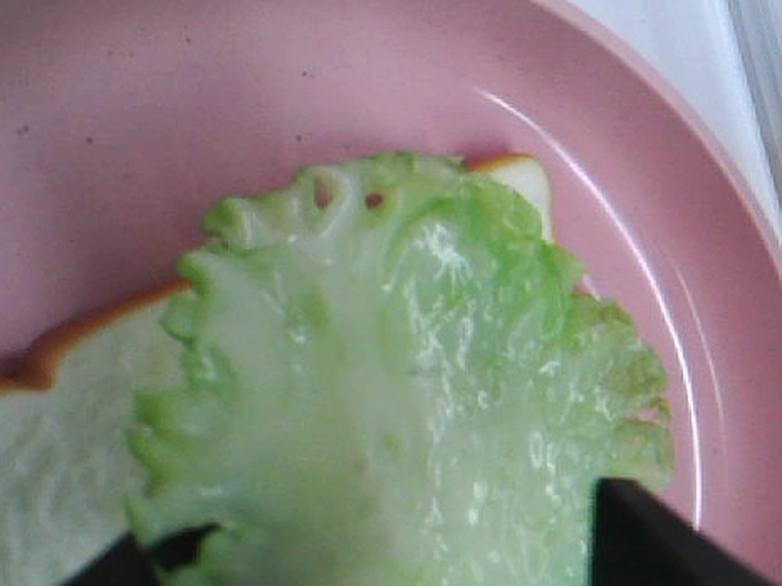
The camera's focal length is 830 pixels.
<question>If each half of the frame held a separate inventory, which half's inventory, right or left, would contain the plate seen at <67, 109>?</question>
<answer>left</answer>
<question>If a rail moved the gripper sideways until it reached the bread slice seen at <12, 474>, would it carry the gripper left or right in the camera image?</question>
<answer>left</answer>
